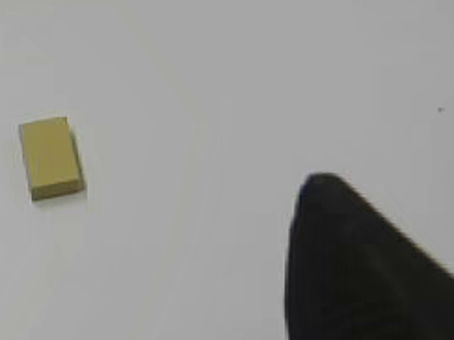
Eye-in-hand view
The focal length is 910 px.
The true width of the yellow eraser at (x=49, y=149) is 0.02 m.
In the real world, the longest dimension of the yellow eraser at (x=49, y=149) is about 0.03 m.
The distance from the camera to the yellow eraser at (x=49, y=149) is 0.38 m.
